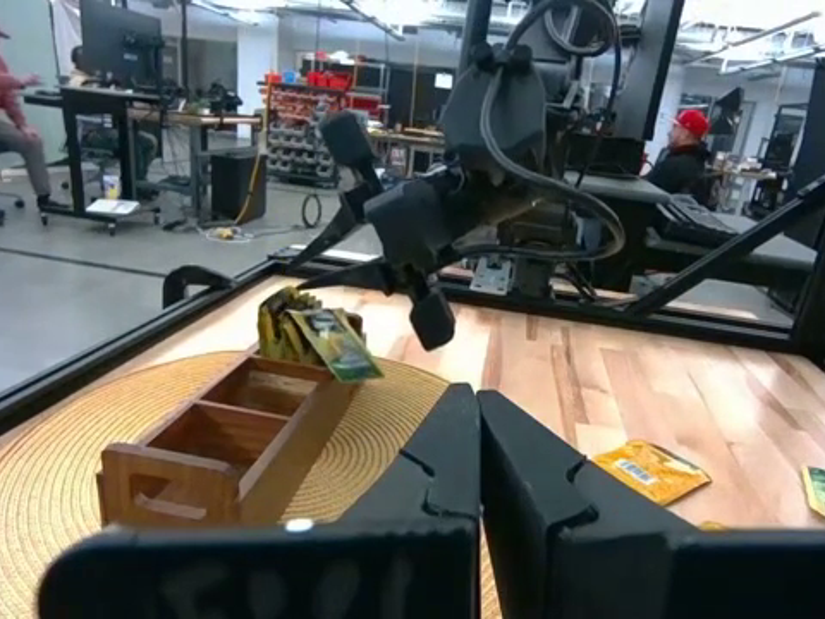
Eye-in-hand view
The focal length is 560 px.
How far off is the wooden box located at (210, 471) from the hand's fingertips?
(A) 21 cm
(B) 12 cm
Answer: (A)
